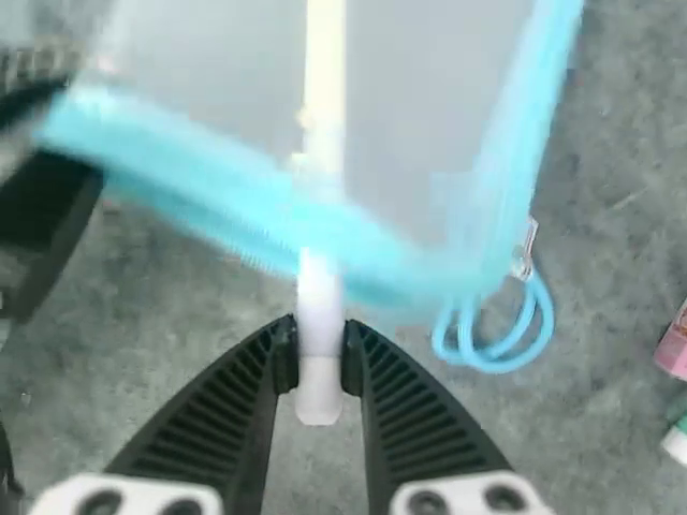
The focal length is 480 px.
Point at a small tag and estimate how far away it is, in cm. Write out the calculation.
Pixel: (521, 270)
Edges: (520, 279), (531, 215)
Apparent span = √((531 − 520)² + (279 − 215)²) = 65 px
Real span ≈ 3.1 cm
Distance from the camera = focal length × real span / apparent span = 480 × 3.1 / 65 = 22.9 cm
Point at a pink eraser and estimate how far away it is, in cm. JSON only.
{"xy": [671, 353], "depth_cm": 23.0}
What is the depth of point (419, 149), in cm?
22.3
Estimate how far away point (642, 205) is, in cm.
22.6
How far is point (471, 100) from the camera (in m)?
0.221
